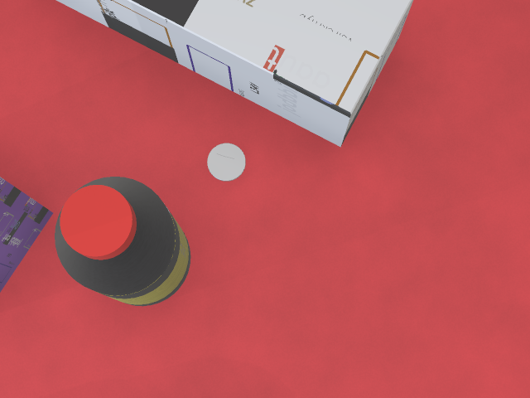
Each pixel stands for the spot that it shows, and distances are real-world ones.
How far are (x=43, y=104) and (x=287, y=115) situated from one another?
142 mm

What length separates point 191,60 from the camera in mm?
541

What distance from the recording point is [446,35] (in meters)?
0.567

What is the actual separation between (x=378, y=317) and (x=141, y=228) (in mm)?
174

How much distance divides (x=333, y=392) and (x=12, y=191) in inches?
8.02

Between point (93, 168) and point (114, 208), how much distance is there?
6.22 inches

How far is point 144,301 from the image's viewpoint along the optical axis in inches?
20.05

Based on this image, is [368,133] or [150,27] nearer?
[150,27]

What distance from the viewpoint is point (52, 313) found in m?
0.543

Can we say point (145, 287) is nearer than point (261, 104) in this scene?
Yes

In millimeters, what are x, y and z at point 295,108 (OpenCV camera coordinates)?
(16, -49, 524)

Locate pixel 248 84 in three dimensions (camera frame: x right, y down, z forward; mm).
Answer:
(-9, -62, 526)

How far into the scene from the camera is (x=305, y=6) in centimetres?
49.0

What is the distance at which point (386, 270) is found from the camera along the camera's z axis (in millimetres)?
545

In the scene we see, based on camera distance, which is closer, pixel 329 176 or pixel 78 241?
pixel 78 241

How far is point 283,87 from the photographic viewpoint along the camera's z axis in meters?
0.497

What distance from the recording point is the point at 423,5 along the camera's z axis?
570mm
